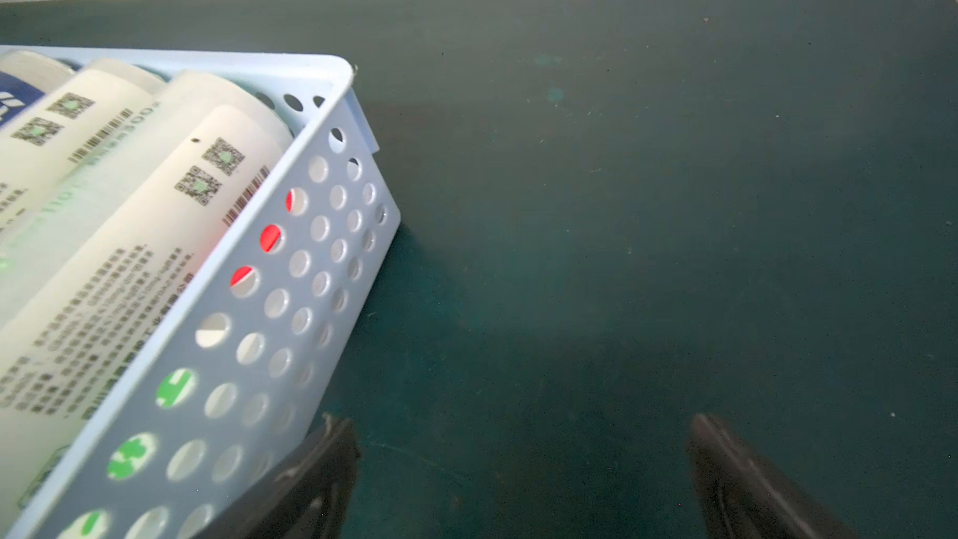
To line the gripper up with the white roll located at [137, 271] in its own frame, it must move 1 inch up.
To line the gripper up with the white roll located at [137, 271], it needs to move 5 inches left.
